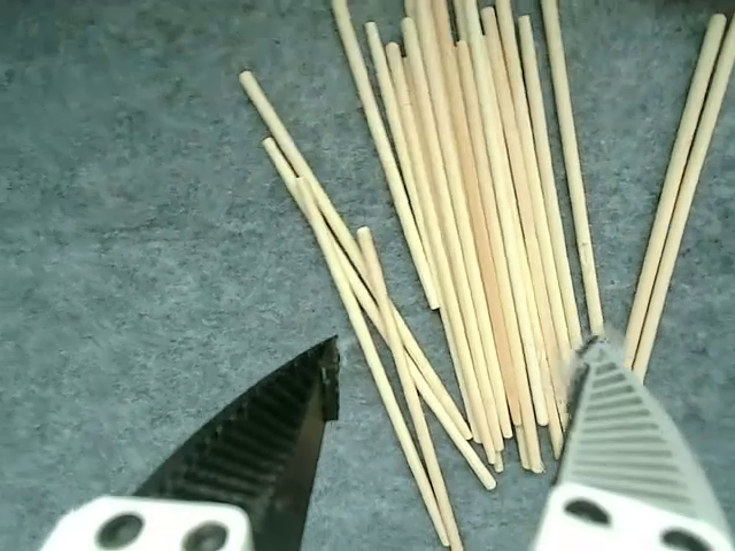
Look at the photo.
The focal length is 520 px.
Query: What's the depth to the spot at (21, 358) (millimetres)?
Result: 258 millimetres
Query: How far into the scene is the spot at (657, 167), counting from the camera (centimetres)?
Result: 21.9 centimetres
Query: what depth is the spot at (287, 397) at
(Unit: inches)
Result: 4.4 inches
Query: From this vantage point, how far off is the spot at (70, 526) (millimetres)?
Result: 72 millimetres
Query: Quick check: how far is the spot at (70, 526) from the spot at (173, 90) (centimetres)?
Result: 19.9 centimetres
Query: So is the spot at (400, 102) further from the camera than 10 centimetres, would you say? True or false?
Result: true
